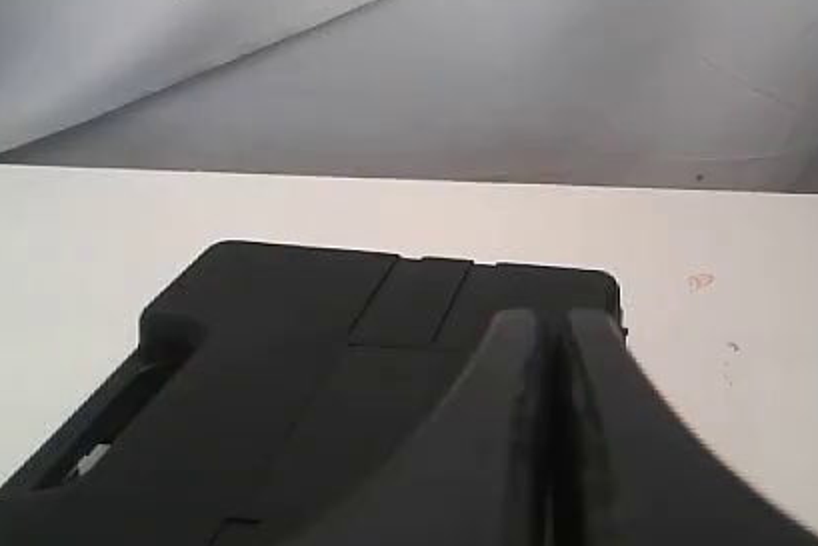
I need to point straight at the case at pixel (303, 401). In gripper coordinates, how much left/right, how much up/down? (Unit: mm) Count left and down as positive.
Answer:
(92, 154)
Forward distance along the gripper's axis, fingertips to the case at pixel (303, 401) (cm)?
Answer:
23.4
